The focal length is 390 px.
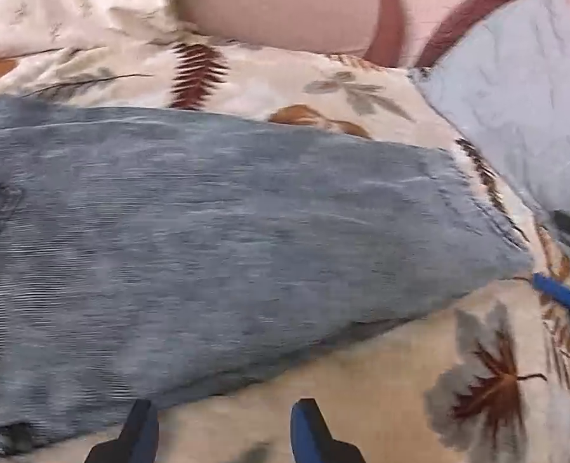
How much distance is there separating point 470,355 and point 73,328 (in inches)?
9.84

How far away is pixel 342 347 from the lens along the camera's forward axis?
20.9 centimetres

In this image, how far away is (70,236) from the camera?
0.565ft

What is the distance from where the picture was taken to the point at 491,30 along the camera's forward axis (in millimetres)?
562

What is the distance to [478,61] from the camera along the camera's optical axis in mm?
572

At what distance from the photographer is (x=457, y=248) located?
30.4cm

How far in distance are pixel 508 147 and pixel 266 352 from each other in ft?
1.84

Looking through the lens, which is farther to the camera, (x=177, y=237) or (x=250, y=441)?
(x=177, y=237)

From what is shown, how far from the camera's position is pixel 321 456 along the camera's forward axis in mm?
82

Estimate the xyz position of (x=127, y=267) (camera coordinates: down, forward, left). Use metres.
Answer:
(0.016, 0.175, 0.075)

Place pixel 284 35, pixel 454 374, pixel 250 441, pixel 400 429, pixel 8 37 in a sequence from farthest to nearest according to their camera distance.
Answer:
pixel 284 35 → pixel 8 37 → pixel 454 374 → pixel 400 429 → pixel 250 441

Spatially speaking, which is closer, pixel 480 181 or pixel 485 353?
pixel 485 353

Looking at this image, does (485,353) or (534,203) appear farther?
(534,203)

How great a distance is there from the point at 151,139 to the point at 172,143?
14 millimetres

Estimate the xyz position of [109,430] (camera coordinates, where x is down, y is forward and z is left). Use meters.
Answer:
(0.078, 0.130, 0.069)

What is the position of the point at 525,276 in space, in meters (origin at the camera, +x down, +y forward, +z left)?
(0.034, 0.361, -0.260)

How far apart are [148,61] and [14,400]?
36.6cm

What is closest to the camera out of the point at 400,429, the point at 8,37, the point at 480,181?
the point at 400,429

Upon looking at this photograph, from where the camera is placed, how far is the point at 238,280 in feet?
0.65

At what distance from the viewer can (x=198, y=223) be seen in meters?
0.21

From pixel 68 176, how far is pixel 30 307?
0.274ft

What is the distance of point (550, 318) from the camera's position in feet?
1.10

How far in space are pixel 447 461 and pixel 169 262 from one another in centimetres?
19.1
